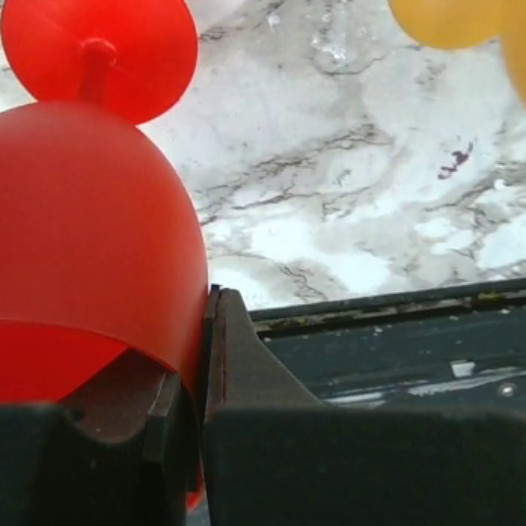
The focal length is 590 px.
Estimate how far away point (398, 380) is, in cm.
42.1
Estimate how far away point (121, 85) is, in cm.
23.2
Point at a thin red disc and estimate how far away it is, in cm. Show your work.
Location: (97, 27)
Endpoints: (4, 8), (196, 54)
Size in the image = √((196 - 4)² + (54 - 8)²) = 197 px
True size ≈ 7.1 cm
Depth = focal length · true size / size in the image = 590 · 7.1 / 197 = 21.3 cm
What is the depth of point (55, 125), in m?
0.128
